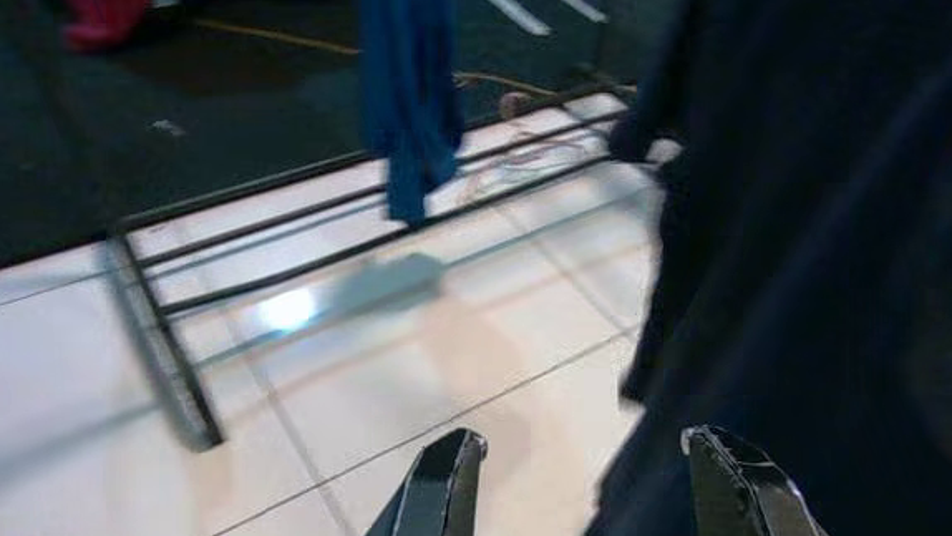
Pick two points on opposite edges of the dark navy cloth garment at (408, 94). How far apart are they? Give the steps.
Actual size ~ 11.9 cm
Endpoints: (363, 98), (457, 90)
Size in the image = sqrt((457 - 363)**2 + (98 - 90)**2) = 94 px
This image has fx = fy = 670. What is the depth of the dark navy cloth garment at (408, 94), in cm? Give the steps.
Depth = focal length * actual size / size in the image = 670 * 11.9 / 94 = 84.8 cm
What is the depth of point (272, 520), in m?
0.84
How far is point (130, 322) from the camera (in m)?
0.99
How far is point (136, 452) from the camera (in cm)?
86.8
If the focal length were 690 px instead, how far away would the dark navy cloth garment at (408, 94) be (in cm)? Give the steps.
Depth = focal length * actual size / size in the image = 690 * 11.9 / 94 = 87.4 cm
